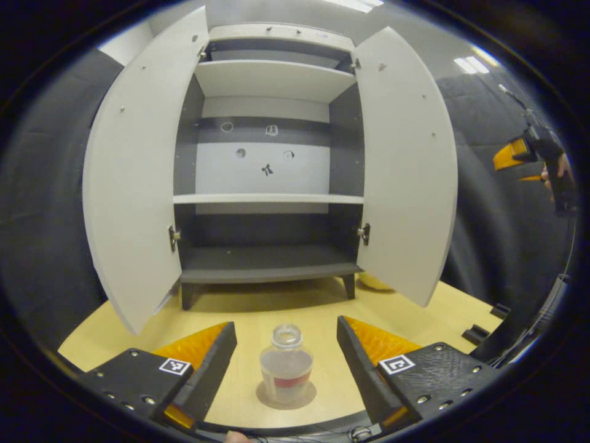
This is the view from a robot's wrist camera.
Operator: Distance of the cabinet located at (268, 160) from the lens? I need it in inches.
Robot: 27.3
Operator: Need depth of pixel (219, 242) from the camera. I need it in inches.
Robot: 26.4
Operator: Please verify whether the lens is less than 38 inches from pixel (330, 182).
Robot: Yes
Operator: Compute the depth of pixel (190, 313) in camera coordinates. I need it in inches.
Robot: 16.2
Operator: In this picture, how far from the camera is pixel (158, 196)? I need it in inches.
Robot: 12.0
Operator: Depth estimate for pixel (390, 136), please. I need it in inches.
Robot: 15.2
